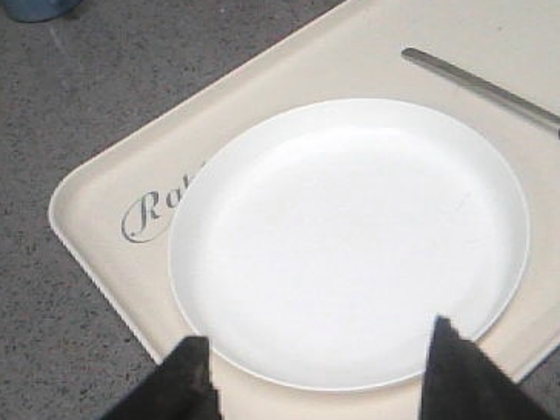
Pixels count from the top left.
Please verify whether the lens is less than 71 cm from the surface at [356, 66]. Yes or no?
yes

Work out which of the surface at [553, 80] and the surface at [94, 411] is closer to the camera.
the surface at [94, 411]

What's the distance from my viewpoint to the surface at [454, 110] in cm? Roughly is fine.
about 45 cm

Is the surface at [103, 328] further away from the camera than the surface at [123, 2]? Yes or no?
no

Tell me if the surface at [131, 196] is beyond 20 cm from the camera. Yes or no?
yes

